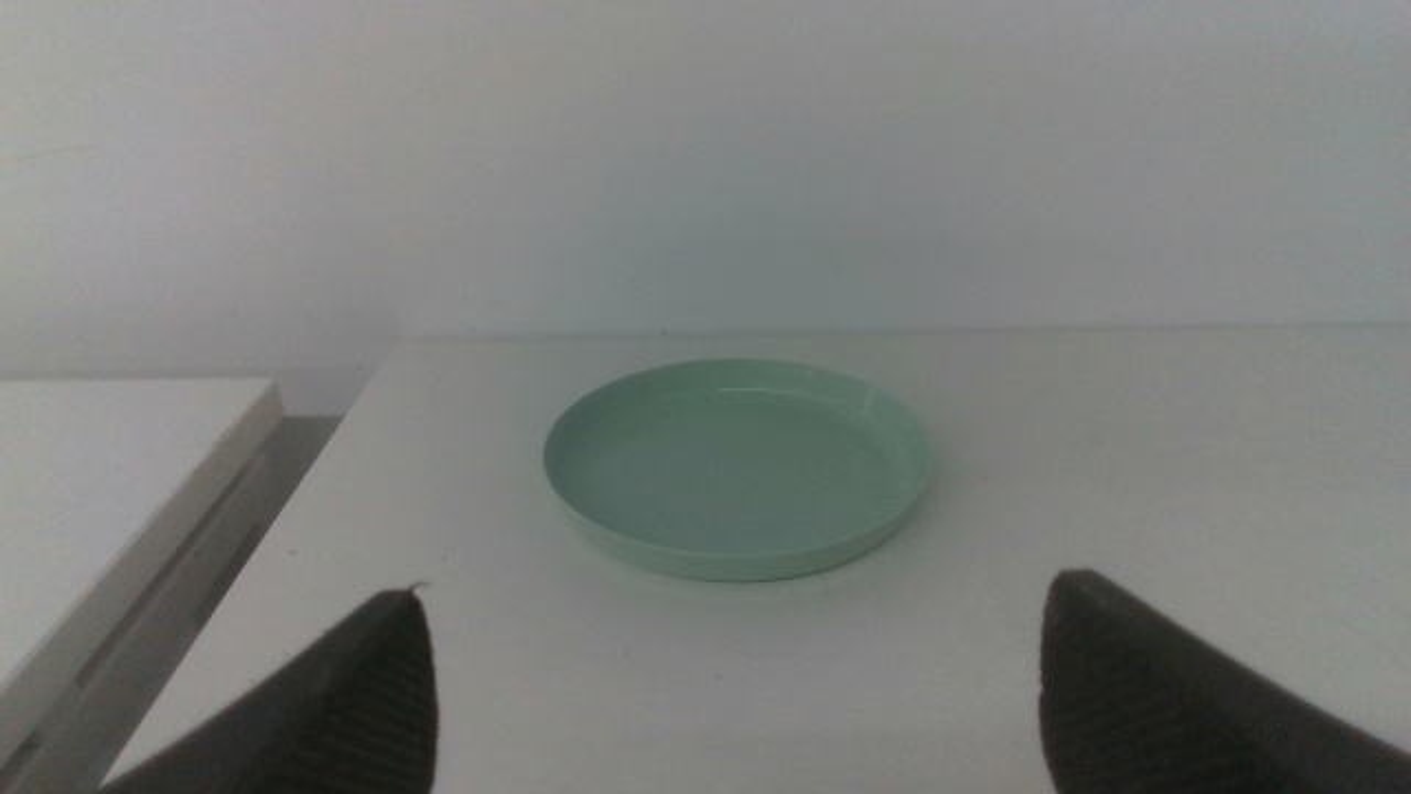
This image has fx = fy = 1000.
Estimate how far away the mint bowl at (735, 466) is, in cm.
46.4
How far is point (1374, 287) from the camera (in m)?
0.62
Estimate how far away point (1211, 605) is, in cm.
38.7
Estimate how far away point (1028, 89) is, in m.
0.57
